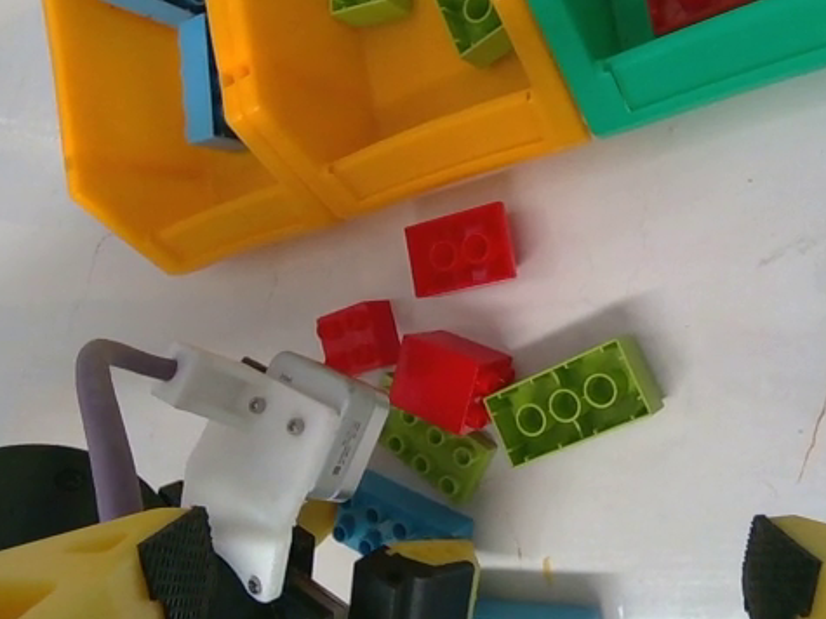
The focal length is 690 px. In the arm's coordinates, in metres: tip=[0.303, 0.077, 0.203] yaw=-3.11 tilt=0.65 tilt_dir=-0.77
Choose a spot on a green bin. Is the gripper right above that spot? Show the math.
Green bin: pixel (786, 47)
Where the gripper would land: (712, 380)
Error right in the image ≈ 0.028 m
Error up in the image ≈ 0.111 m
Image right, in the arm's axes = (cos(yaw), sin(yaw)) = (cos(-3.11), sin(-3.11)) = (-1.000, -0.032)
Image up, in the arm's axes = (-sin(yaw), cos(yaw)) = (0.032, -1.000)
Move = error right * image right + error up * image up = 0.028 * (-1.000, -0.032) + 0.111 * (0.032, -1.000) = (-0.024, -0.112) m
Goal = tip + move = (0.303, 0.077) + (-0.024, -0.112) = (0.279, -0.035) m
Distance to move = sqrt((-0.024)^2 + (-0.112)^2) = 0.115 m
Lined up (within 0.02 m)? 0.115 >= 0.02, so no
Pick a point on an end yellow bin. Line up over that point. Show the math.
End yellow bin: pixel (108, 186)
Where the gripper would land: (712, 380)
Error right in the image ≈ -0.274 m
Error up in the image ≈ 0.086 m
Image right, in the arm's axes = (cos(yaw), sin(yaw)) = (cos(-3.11), sin(-3.11)) = (-1.000, -0.032)
Image up, in the arm's axes = (-sin(yaw), cos(yaw)) = (0.032, -1.000)
Move = error right * image right + error up * image up = -0.274 * (-1.000, -0.032) + 0.086 * (0.032, -1.000) = (0.277, -0.077) m
Goal = tip + move = (0.303, 0.077) + (0.277, -0.077) = (0.580, 0.000) m
Distance to move = sqrt(0.277^2 + (-0.077)^2) = 0.288 m
Lined up before moving (within 0.02 m)? 0.288 >= 0.02, so no
